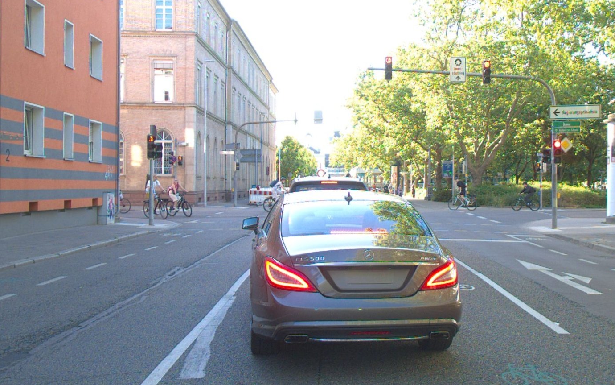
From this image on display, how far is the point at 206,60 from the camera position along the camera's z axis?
48637 millimetres

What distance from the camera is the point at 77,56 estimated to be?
2345cm

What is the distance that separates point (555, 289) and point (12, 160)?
14149 millimetres

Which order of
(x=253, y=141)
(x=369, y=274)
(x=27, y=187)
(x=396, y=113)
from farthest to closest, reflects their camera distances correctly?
(x=253, y=141)
(x=396, y=113)
(x=27, y=187)
(x=369, y=274)

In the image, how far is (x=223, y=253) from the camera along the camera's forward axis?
1637 centimetres

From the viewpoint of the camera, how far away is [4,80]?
1851 cm

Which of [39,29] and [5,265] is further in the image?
[39,29]

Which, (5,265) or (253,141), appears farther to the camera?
(253,141)

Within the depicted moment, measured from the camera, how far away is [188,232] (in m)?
23.5

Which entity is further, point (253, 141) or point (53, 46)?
point (253, 141)

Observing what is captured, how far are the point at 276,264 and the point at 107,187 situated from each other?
2170 cm

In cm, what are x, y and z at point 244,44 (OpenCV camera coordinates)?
(-556, -1254, 6451)

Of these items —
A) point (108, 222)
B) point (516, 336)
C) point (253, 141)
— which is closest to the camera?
point (516, 336)

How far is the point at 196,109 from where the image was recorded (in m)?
44.9

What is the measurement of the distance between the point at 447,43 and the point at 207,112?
1666 centimetres

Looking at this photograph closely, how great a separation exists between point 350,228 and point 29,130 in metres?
17.1

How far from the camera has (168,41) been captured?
44676 millimetres

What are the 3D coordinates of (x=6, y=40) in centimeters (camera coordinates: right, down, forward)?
(-753, -363, 1851)

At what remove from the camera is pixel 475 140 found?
2066 inches

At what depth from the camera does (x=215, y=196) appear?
169 ft

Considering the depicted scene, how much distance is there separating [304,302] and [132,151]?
4075 cm

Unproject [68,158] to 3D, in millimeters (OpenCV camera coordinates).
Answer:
(-7509, -1026, 23228)

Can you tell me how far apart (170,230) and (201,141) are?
22.9 meters
